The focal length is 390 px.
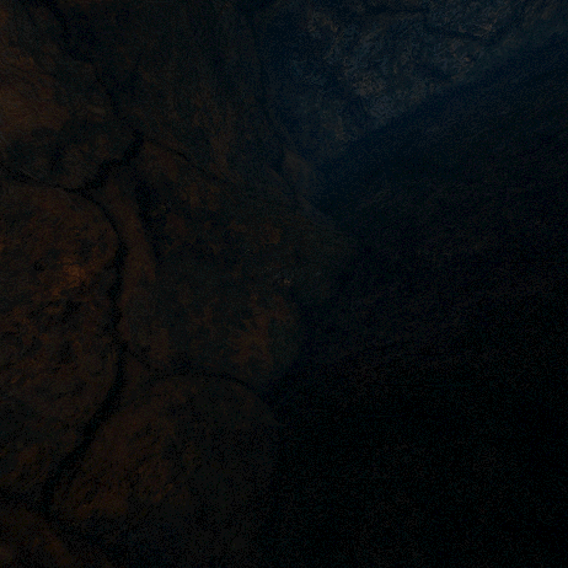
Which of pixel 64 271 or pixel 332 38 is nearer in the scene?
pixel 64 271

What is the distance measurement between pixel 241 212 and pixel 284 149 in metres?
3.56

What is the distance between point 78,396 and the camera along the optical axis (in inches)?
93.5

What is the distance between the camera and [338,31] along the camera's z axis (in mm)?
7600

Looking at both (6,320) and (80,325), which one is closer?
(6,320)

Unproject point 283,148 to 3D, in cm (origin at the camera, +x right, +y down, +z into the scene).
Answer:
(-2, -261, 744)

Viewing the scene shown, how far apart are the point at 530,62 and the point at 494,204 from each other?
13.9 ft

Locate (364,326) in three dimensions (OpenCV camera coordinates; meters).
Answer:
(0.72, 0.38, 3.62)

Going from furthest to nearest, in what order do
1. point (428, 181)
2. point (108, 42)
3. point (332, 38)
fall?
point (332, 38) → point (428, 181) → point (108, 42)

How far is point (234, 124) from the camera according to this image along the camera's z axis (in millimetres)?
6301

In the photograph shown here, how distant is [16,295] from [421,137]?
625 cm

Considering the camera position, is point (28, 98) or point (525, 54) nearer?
point (28, 98)

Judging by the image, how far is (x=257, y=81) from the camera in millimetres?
7162

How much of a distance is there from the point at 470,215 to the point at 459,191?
56 centimetres

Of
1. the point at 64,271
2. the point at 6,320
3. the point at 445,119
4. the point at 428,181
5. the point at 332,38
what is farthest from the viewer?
the point at 332,38

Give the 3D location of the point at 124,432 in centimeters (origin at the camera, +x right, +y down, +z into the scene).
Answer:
(-99, 91, 241)

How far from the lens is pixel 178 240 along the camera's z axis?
390 cm

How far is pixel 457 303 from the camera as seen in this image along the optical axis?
314 centimetres

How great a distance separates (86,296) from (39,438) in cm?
92

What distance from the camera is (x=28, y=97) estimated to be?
313 centimetres

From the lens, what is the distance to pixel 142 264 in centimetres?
330

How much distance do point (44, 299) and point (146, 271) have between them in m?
0.98

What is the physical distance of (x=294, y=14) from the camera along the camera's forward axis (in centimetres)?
724
